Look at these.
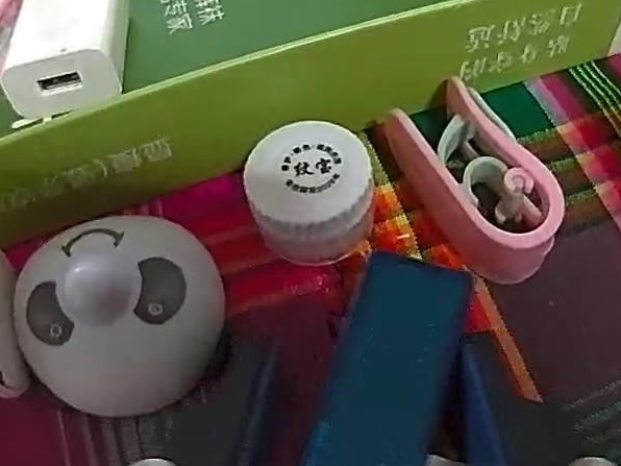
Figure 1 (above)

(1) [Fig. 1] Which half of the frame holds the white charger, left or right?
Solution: Left
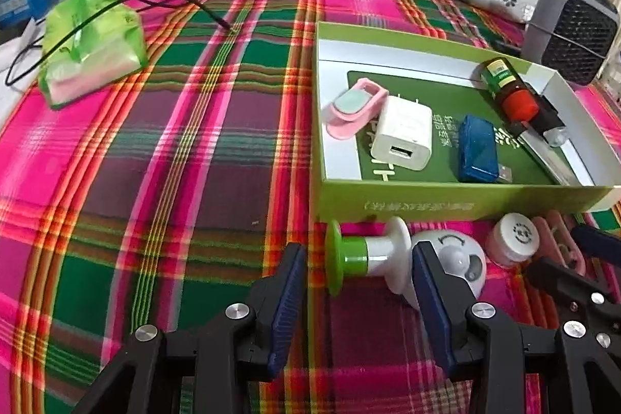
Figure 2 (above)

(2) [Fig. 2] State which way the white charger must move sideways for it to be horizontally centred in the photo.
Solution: Left
